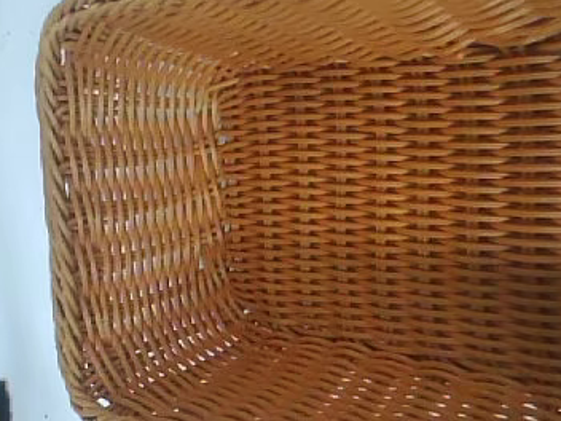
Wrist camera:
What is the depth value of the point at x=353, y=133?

34.1cm

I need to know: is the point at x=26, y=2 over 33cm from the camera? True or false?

True

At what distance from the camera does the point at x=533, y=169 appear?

28.5cm

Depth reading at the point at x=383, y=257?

33.6cm

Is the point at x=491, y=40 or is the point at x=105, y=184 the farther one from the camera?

The point at x=105, y=184

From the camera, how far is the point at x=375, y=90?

33.0cm

